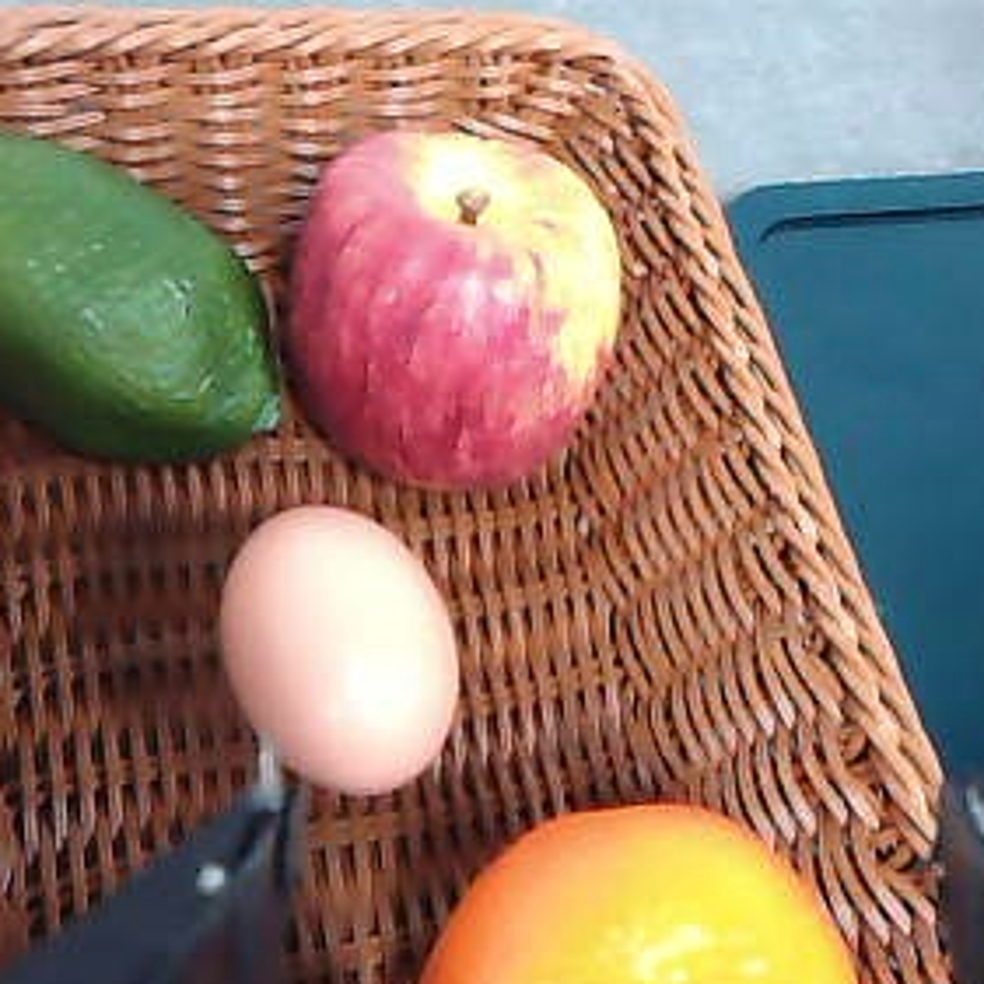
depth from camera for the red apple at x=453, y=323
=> Approx. 311 mm.
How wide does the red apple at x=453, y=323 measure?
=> Approx. 66 mm.
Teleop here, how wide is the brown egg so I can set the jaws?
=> Approx. 45 mm.
